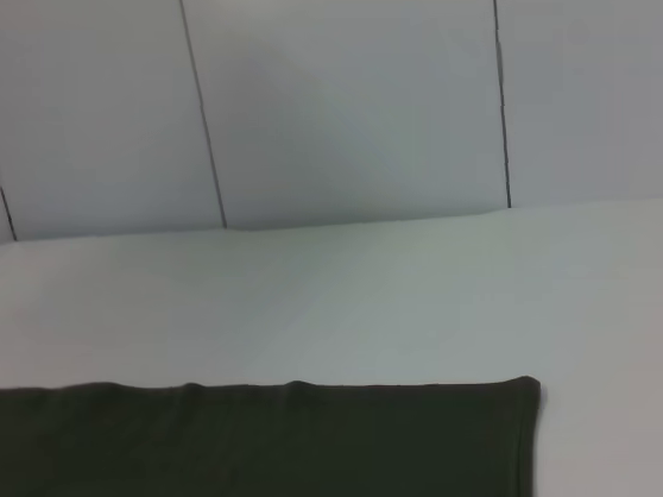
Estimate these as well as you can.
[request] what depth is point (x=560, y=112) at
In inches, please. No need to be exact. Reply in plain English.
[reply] Somewhere near 32 inches.
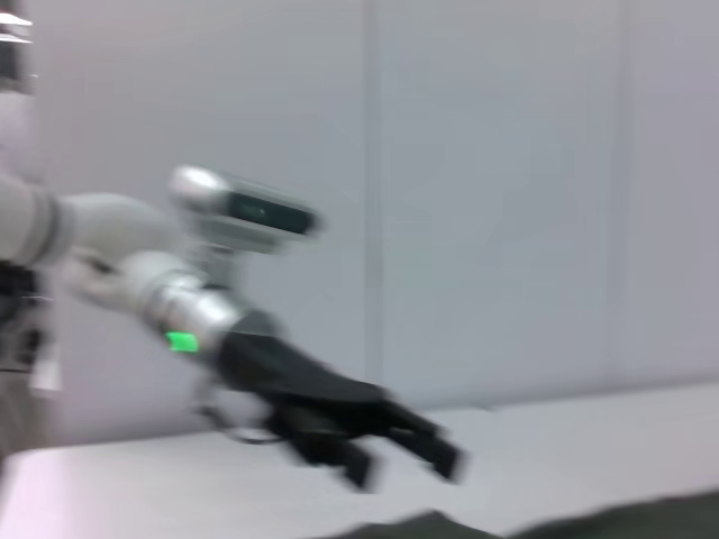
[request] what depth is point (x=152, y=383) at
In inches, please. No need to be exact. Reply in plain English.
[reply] Somewhere near 33 inches.
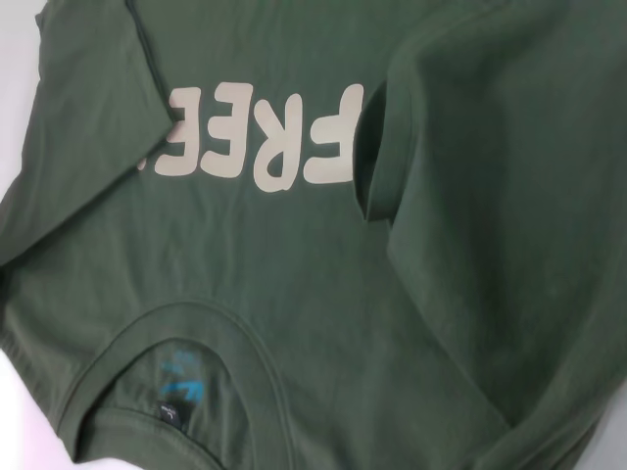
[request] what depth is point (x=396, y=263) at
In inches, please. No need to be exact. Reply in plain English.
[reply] Somewhere near 9 inches.
